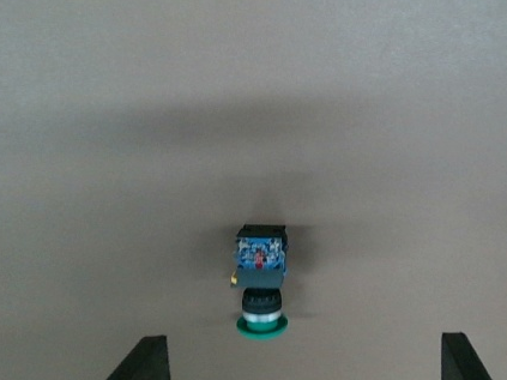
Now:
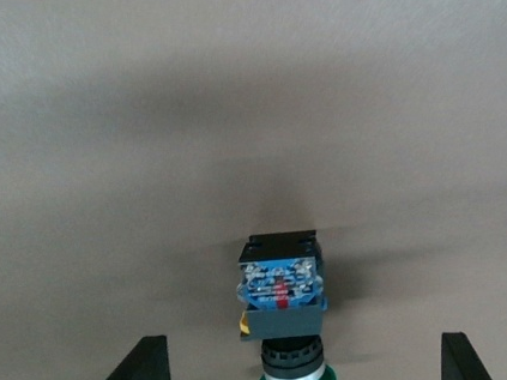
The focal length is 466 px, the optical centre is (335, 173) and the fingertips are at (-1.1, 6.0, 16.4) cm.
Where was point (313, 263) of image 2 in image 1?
[280, 242]
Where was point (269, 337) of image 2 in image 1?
[249, 286]
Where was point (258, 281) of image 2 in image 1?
[246, 250]
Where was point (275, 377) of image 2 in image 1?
[249, 313]
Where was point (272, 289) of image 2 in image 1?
[254, 256]
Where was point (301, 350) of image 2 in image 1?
[267, 297]
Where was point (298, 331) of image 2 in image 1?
[267, 285]
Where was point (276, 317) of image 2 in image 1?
[254, 274]
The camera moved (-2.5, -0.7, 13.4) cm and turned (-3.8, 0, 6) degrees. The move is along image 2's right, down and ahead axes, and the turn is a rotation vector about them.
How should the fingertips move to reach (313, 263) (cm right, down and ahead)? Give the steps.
In image 1: (280, 242)
Lens distortion: small
Corrected for the turn = (280, 242) rotated by (3.8, 0, -6) degrees = (286, 216)
Parallax in y = 216 − 263 = -47 px
Pixels from centre = 216 − 173 = 43 px
Depth = (focal length × move down − pixels from centre × move ahead) / parallax = (466 × (-0.7) − 43 × 13.4) / (-47) = (-326.2 − 576.2) / (-47) = -902.4 / (-47) = 19.2 cm
Right of the camera = (x − centre x) × depth / focal length = (313 − 335) × 19.2 / 466 = -0.9 cm
Down from the camera = (y − centre y) × depth / focal length = (263 − 173) × 19.2 / 466 = 3.7 cm
From the fingertips = (right, down, depth) − fingertips = (-0.9, 3.7, 19.2) − (-1.1, 6.0, 16.4) = (0.2, -2.3, 2.8) cm
Between the fingers? no
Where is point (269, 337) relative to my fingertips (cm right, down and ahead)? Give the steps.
In image 1: (249, 286)
Lens distortion: small
Corrected for the turn = (249, 286) rotated by (3.8, 0, -6) degrees = (261, 262)
Parallax in y = 262 − 337 = -75 px
Pixels from centre = 262 − 173 = 89 px
Depth = (focal length × move down − pixels from centre × move ahead) / parallax = (466 × (-0.7) − 89 × 13.4) / (-75) = (-326.2 − 1192.6) / (-75) = -1518.8 / (-75) = 20.3 cm
Right of the camera = (x − centre x) × depth / focal length = (269 − 335) × 20.3 / 466 = -2.9 cm
Down from the camera = (y − centre y) × depth / focal length = (337 − 173) × 20.3 / 466 = 7.1 cm
From the fingertips = (right, down, depth) − fingertips = (-2.9, 7.1, 20.3) − (-1.1, 6.0, 16.4) = (-1.8, 1.1, 3.9) cm
Between the fingers? no
